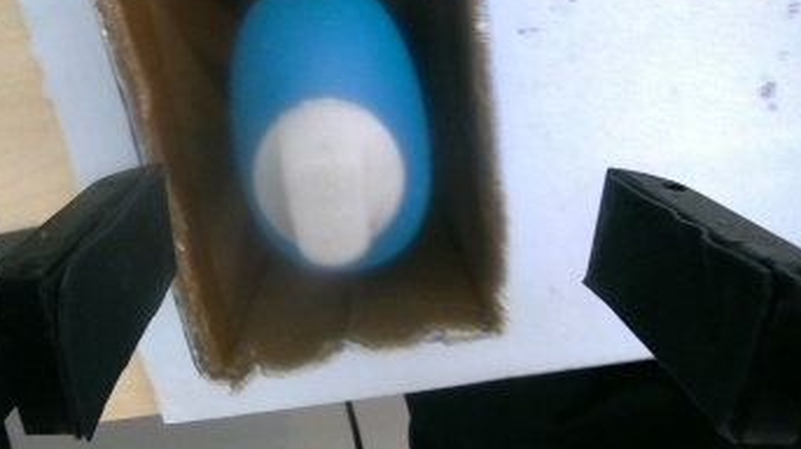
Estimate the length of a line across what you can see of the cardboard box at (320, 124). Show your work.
Actual span ≈ 9.7 cm
Endpoints: (138, 139), (490, 111)
Span in pixels = √((490 - 138)² + (139 - 111)²) = 353 px
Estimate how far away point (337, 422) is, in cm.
110.8
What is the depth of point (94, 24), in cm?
29.9
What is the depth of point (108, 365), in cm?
7.7
